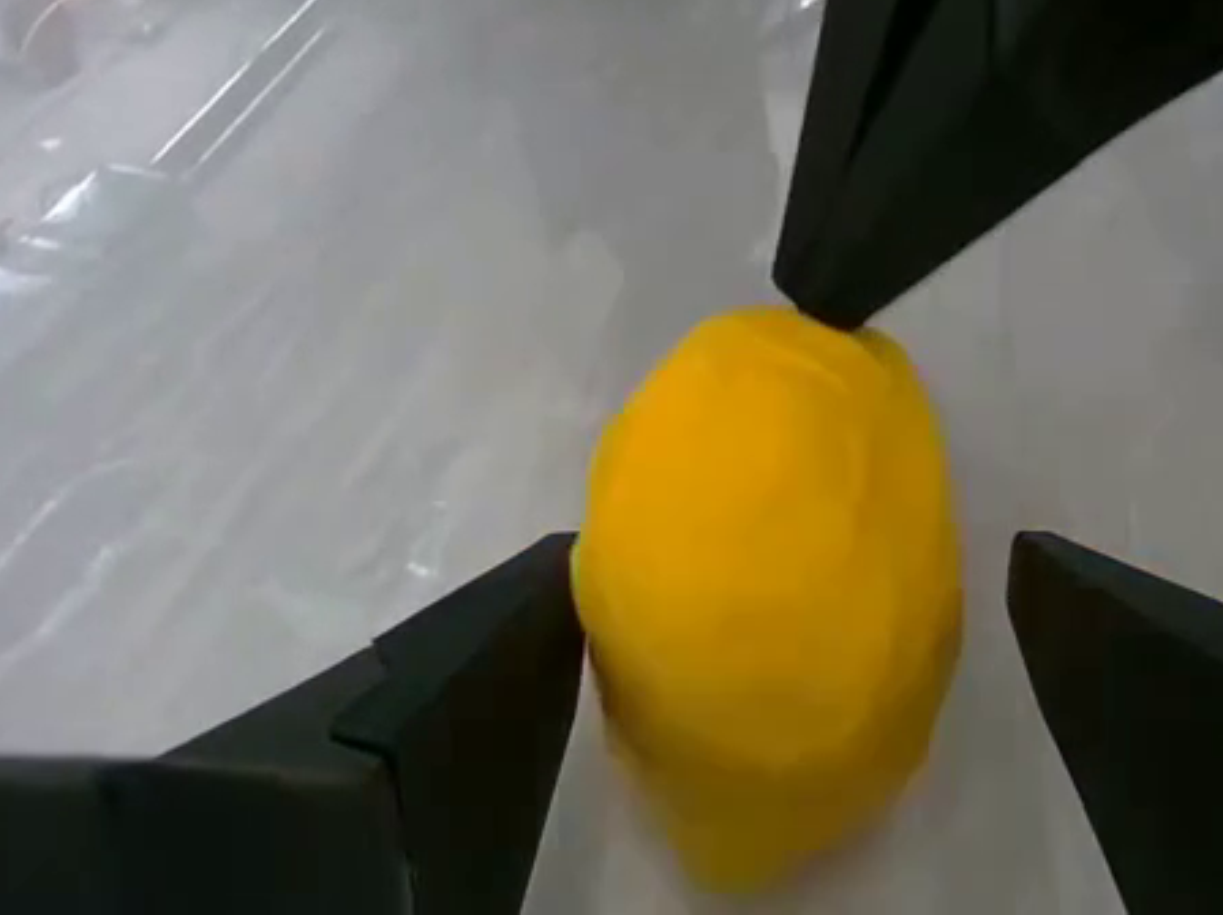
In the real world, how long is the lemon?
Roughly 6.2 cm.
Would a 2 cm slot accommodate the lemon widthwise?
nope
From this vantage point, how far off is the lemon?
The lemon sits about 8.3 cm away.
